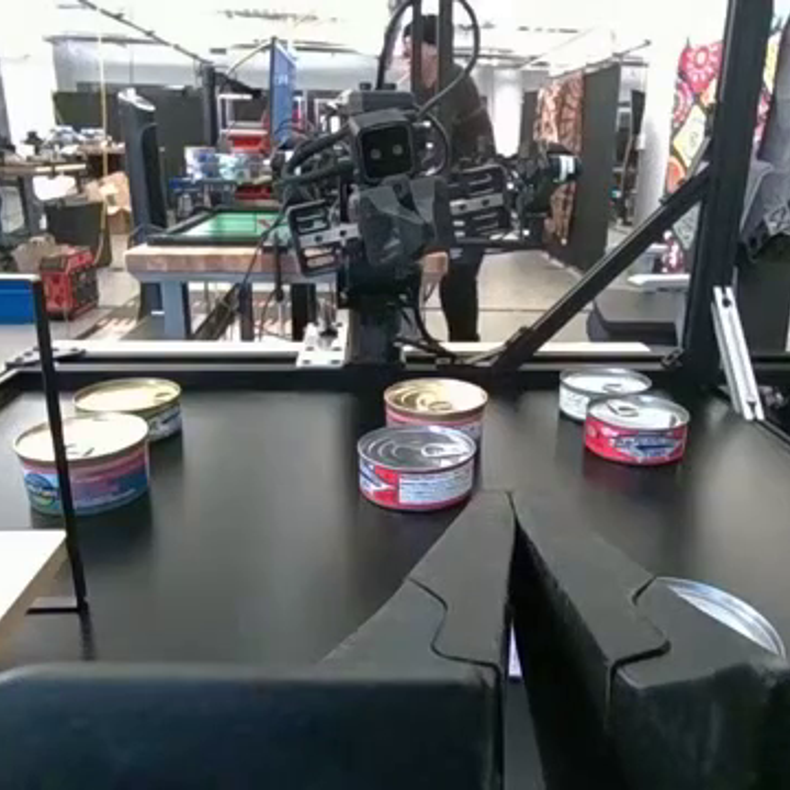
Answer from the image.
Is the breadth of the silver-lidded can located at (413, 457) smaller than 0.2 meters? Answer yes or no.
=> yes
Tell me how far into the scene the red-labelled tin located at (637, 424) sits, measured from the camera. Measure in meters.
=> 0.603 meters
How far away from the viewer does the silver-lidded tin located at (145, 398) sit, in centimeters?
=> 60.7 centimeters
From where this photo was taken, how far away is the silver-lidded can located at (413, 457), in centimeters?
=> 53.2 centimeters
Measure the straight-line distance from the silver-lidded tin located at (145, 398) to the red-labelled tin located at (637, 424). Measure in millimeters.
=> 420 millimeters
